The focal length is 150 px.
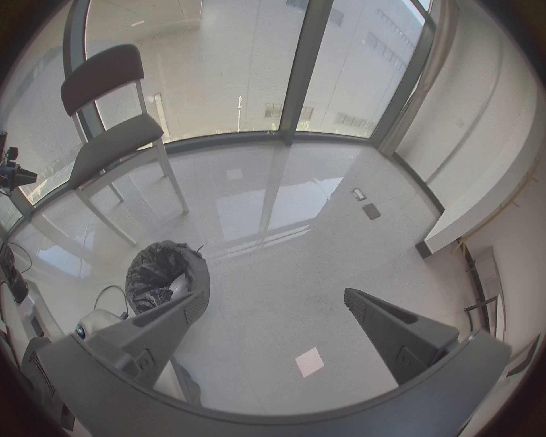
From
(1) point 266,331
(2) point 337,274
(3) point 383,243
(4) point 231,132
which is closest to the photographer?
(1) point 266,331

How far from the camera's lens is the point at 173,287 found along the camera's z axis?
14.89 inches

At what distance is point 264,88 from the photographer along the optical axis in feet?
2.94

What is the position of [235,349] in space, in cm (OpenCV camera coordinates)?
(-14.2, 49.4, 43.5)

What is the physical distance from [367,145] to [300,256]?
2.00 metres

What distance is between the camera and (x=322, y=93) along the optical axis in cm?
103.1

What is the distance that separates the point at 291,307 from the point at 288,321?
63 mm

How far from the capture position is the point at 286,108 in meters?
1.05

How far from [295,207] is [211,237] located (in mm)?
495

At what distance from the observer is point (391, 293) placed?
0.64 meters

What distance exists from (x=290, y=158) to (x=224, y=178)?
22.18 inches

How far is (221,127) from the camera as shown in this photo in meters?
1.04

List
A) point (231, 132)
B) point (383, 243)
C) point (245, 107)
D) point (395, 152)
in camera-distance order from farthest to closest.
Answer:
point (395, 152) → point (231, 132) → point (245, 107) → point (383, 243)

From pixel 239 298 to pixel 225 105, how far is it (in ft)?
4.05

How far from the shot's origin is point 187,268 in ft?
1.20

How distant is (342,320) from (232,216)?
73.5cm

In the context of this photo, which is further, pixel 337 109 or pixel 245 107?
pixel 337 109

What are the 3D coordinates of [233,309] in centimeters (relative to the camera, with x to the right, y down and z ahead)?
(-15.8, 36.0, 52.1)

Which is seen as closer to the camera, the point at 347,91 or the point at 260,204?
the point at 260,204

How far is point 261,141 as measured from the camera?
1.20 meters

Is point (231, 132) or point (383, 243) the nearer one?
point (383, 243)

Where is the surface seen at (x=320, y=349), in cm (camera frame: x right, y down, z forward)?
(19.7, 54.2, 46.9)

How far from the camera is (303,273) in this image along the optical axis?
2.138 ft
